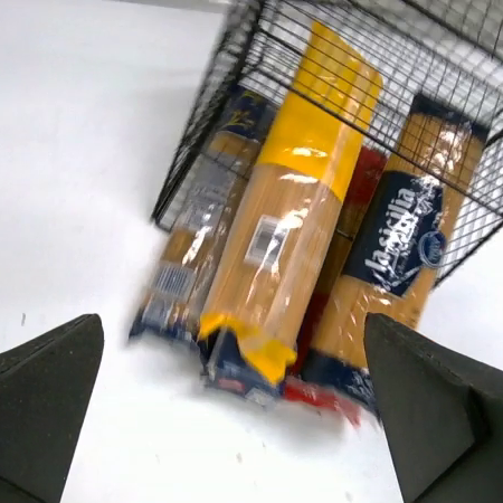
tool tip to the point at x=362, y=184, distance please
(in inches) 12.6 inches
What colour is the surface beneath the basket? White
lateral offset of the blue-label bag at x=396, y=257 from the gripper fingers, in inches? 4.9 inches to the right
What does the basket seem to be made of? It seems to be made of black metal wire.
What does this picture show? Several packets of spaghetti-like pasta stick out of a black wire basket on a white surface, with dark gripper fingers at the lower edges.
